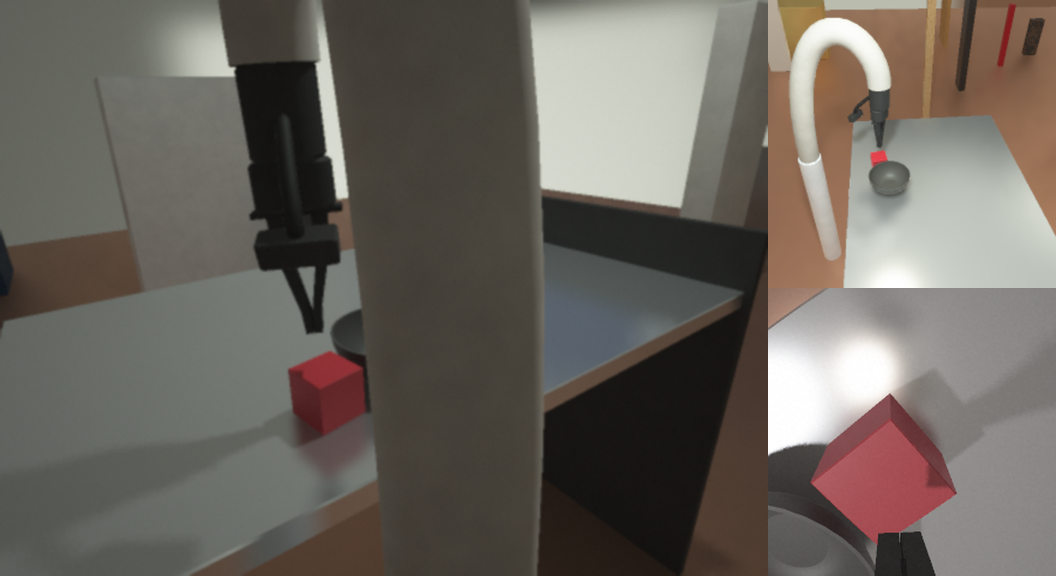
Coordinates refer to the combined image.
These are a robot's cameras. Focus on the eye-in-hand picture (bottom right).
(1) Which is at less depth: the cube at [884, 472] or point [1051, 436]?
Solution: the cube at [884, 472]
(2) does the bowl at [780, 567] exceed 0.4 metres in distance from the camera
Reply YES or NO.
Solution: NO
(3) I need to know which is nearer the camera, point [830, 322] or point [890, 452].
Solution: point [890, 452]
